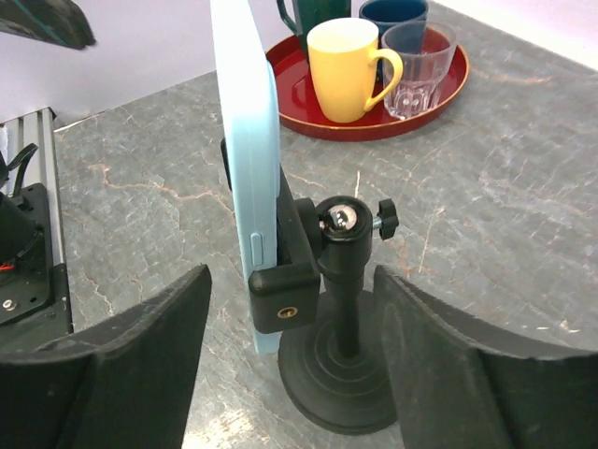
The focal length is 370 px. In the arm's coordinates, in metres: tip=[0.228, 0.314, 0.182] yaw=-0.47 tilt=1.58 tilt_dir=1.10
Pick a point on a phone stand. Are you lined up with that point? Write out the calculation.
Phone stand: pixel (331, 355)
Going straight down, the gripper lands at: (292, 276)
Gap right in the picture: about 0.013 m
Gap up in the picture: about 0.028 m (as if seen from straight overhead; perspective puts the point's pixel below the landing spot)
Picture right, in the arm's axes = (cos(yaw), sin(yaw)) = (cos(-0.47), sin(-0.47)) = (0.892, -0.453)
Picture up, in the arm's axes = (-sin(yaw), cos(yaw)) = (0.453, 0.892)
Move = gap right * picture right + gap up * picture up = 0.013 * (0.892, -0.453) + 0.028 * (0.453, 0.892) = (0.024, 0.019) m
Target = tip + move = (0.228, 0.314) + (0.024, 0.019) = (0.252, 0.333) m
Length of the move = sqrt(0.024^2 + 0.019^2) = 0.031 m
Lined up (within 0.02 m)? 0.031 >= 0.02, so no
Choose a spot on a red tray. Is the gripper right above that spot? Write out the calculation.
Red tray: pixel (302, 116)
Going straight down, the gripper lands at: (292, 276)
Gap right in the picture: about -0.005 m (as if seen from straight overhead; perspective puts the point's pixel right of the landing spot)
Gap up in the picture: about 0.358 m
Picture right, in the arm's axes = (cos(yaw), sin(yaw)) = (cos(-0.47), sin(-0.47)) = (0.892, -0.453)
Picture up, in the arm's axes = (-sin(yaw), cos(yaw)) = (0.453, 0.892)
Move = gap right * picture right + gap up * picture up = -0.005 * (0.892, -0.453) + 0.358 * (0.453, 0.892) = (0.158, 0.322) m
Target = tip + move = (0.228, 0.314) + (0.158, 0.322) = (0.386, 0.636) m
Length of the move = sqrt(0.158^2 + 0.322^2) = 0.359 m
Lined up (within 0.02 m)? 0.359 >= 0.02, so no
